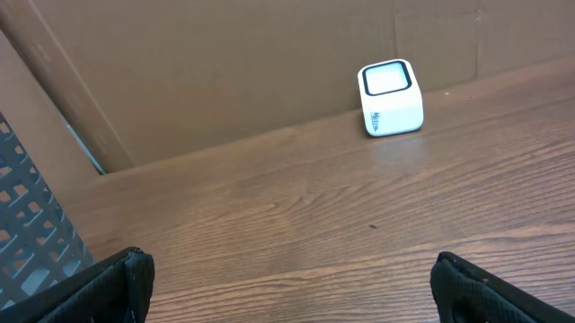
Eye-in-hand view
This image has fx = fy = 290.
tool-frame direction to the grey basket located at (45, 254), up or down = down
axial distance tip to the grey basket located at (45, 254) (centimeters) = 12.7
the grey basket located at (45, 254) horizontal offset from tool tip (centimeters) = left 22.1
